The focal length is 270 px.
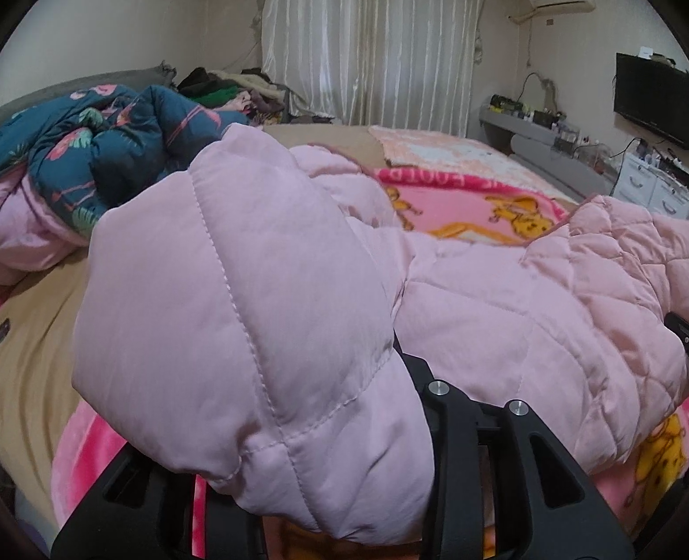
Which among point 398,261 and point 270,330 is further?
point 398,261

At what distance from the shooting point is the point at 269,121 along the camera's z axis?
1.913 meters

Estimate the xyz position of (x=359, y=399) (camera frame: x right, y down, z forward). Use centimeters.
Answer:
(0.4, 3.0, 6.3)

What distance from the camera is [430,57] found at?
190.6 centimetres

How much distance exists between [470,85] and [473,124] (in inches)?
17.88

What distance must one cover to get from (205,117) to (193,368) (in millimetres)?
777

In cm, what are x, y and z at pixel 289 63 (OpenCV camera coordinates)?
(-52.5, -206.4, 195.2)

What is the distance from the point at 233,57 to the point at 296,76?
693mm

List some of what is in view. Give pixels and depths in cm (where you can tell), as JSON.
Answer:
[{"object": "TV", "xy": [651, 98]}, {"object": "pink cartoon blanket", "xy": [466, 204], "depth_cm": 56.5}, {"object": "dark blue flamingo-print quilt", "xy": [100, 138]}, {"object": "pale pink quilted puffer jacket", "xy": [497, 301]}, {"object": "curtain", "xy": [369, 54], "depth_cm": 189.5}]

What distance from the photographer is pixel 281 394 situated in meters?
0.053

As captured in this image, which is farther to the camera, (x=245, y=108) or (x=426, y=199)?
(x=245, y=108)

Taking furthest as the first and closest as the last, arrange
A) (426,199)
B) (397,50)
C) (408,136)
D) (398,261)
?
(397,50), (408,136), (426,199), (398,261)

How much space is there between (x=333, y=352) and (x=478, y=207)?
2.022ft

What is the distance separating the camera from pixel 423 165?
31.87 inches

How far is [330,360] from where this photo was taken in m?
0.061

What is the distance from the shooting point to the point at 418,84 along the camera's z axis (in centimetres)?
210.7

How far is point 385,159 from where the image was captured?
0.855 meters

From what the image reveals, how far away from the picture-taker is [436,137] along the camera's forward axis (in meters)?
1.367
